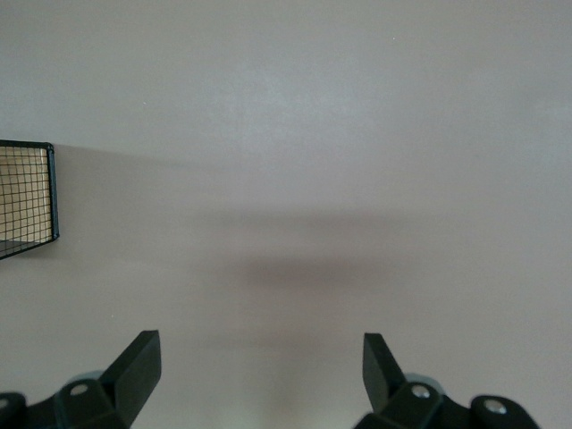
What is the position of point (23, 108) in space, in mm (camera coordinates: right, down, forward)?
(-415, -168, 537)

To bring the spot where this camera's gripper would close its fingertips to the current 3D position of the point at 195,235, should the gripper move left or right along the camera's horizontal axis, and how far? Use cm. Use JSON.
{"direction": "left", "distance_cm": 14.2}

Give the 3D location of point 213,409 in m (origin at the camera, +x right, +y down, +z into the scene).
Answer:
(-0.137, 0.352, 0.624)

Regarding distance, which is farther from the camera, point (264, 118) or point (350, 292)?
point (350, 292)

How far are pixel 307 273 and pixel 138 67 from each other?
418 millimetres

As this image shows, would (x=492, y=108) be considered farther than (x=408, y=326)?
No

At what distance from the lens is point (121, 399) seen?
11.6 cm

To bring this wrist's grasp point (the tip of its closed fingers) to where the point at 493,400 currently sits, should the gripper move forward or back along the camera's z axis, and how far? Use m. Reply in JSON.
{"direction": "back", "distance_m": 0.069}

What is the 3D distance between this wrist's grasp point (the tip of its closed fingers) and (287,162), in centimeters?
40.8

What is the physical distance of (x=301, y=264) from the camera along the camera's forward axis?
22.57 inches

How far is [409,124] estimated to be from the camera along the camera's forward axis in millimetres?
532

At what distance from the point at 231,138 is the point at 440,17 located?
0.36 metres

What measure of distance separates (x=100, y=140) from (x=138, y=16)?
0.20m

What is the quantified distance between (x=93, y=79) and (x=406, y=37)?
1.573 feet

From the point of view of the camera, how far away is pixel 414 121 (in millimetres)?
531

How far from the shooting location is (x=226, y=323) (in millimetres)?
594

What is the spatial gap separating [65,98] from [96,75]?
63 millimetres

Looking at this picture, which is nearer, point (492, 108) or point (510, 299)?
point (492, 108)

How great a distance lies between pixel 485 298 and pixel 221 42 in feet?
1.95

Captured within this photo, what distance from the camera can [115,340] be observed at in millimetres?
603

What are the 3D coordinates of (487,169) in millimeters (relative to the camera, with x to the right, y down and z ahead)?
(314, -73, 542)

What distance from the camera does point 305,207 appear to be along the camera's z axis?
0.56 metres

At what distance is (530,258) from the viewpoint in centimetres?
56.6

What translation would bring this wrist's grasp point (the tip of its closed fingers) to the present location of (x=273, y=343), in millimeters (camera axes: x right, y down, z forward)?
(-14, 162, 435)

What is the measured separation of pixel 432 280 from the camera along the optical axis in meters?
0.57
